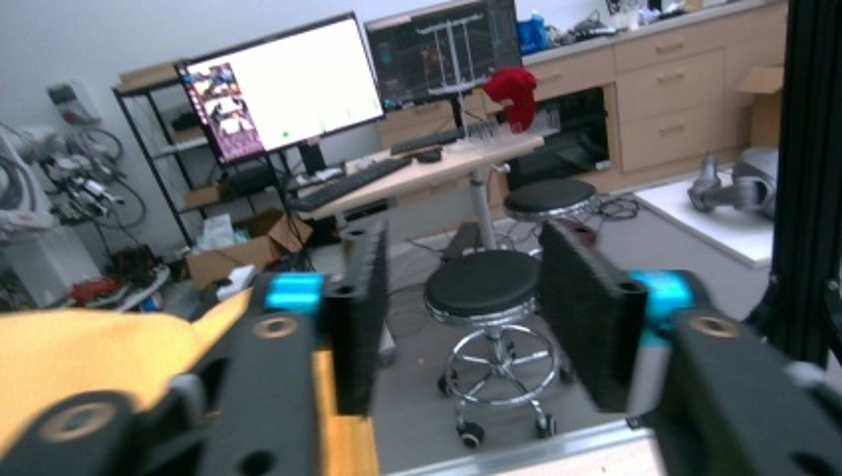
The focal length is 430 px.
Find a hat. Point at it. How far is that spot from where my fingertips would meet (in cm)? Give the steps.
Where the fingertips would meet: at (455, 262), depth: about 11.2 cm
Hat: at (509, 84), depth: about 131.6 cm
Ahead = object depth - fingertip depth = 131.6 - 11.2 = 120.4 cm
Right of the fingertips: about 26.0 cm
Down from the fingertips: about -47.4 cm
Total distance = sqrt(ahead^2 + right^2 + down^2) = sqrt(120.4^2 + 26.0^2 + (-47.4)^2) = 132.0 cm
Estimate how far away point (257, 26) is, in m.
2.555
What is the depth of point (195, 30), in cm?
255.7
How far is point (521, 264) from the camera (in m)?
1.107
